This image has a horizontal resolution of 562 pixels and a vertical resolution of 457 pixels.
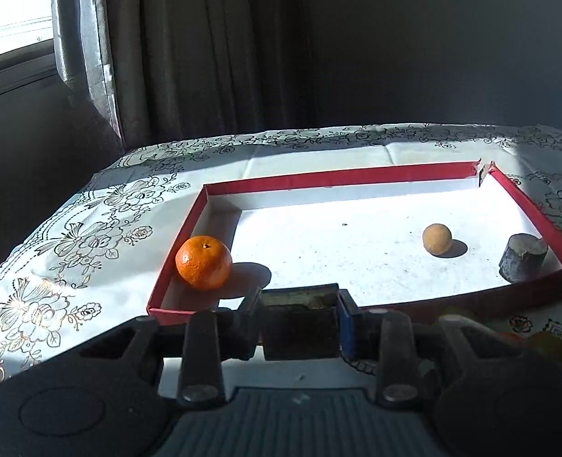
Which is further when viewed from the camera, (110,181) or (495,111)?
(495,111)

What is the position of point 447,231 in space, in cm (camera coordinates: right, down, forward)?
(13.6, 0.3, 25.5)

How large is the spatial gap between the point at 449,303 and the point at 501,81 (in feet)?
3.914

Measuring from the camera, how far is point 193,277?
23.8cm

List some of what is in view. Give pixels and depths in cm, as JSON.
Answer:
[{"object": "mandarin", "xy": [204, 263], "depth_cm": 24.0}, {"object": "small tan round fruit", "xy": [437, 239], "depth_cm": 25.5}, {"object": "grey stub", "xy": [522, 263], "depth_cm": 20.4}, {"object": "red tray", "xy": [337, 177], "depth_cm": 34.8}]

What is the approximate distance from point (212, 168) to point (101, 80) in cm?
36.2

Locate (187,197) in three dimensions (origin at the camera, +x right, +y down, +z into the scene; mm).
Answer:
(-117, -38, 412)

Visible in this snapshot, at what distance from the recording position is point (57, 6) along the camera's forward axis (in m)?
0.505

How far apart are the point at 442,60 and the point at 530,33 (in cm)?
37.7

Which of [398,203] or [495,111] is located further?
[495,111]

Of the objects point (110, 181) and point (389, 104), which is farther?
point (389, 104)

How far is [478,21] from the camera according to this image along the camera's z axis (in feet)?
2.911

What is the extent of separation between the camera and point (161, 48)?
2.025ft

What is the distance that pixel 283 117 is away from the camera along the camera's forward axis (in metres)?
1.182

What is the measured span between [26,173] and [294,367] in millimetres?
740

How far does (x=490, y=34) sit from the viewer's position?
0.892 meters

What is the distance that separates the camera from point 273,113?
1140 mm

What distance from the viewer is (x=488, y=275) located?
234mm
